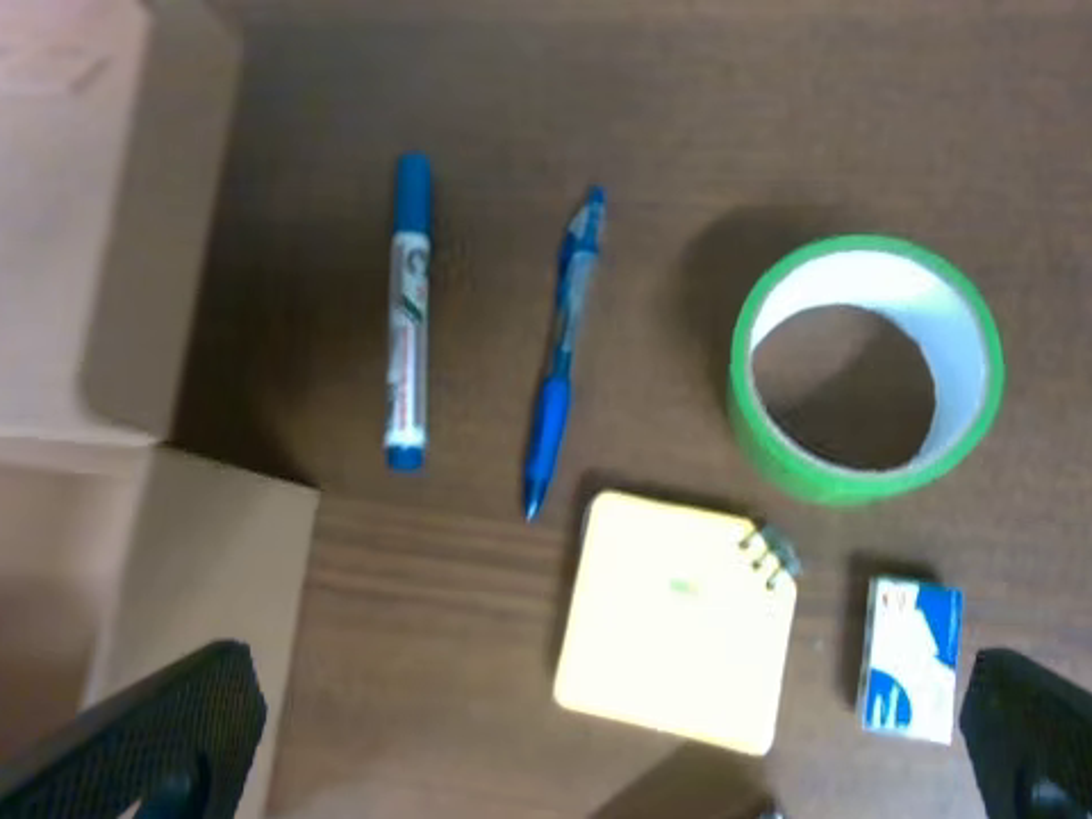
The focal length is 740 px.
Which would a vertical shutter slit moving right-to-left across the frame expose first, the green tape roll or the notepad?
1. the green tape roll
2. the notepad
1
Should I tell a person facing the camera to turn to their left from the green tape roll to find the notepad?
1. yes
2. no
2
If the photo is revealed on screen with a downward wipe, which of the green tape roll or the notepad shows up first?
1. the notepad
2. the green tape roll
2
